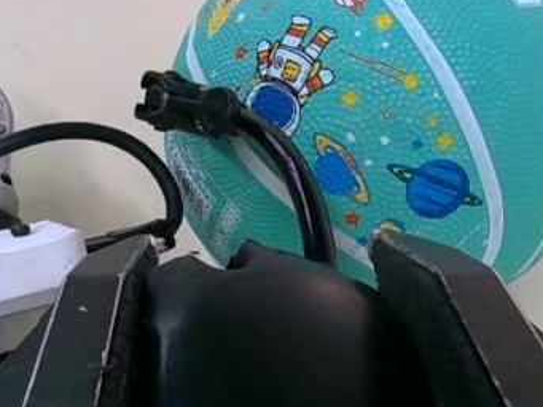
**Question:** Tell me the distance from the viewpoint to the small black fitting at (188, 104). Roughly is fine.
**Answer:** 188 mm

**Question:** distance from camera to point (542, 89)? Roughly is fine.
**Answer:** 210 mm

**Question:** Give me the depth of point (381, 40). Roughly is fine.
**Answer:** 198 mm

